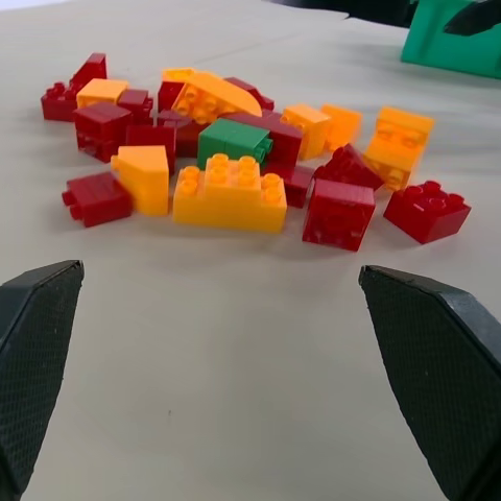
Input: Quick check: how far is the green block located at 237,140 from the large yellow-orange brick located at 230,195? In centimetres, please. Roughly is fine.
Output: 5 centimetres.
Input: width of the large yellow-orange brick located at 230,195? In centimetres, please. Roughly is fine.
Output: 4 centimetres.
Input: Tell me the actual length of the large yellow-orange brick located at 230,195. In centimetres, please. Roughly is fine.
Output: 6 centimetres.
